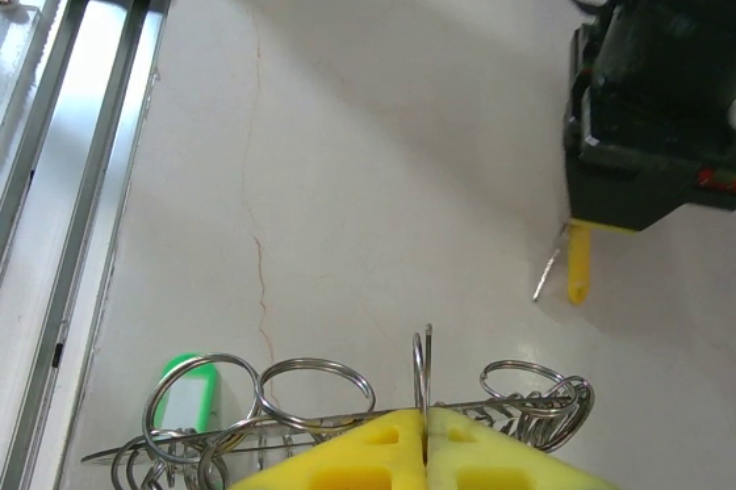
The sideways direction that takes the gripper toward the green-headed key @ 185,397 is left.
To reach the yellow key @ 577,267, the green-headed key @ 185,397 would have to move horizontally in the image, toward the right.
Vertical direction in the photo, the yellow key @ 577,267 to the green-headed key @ 185,397: down.
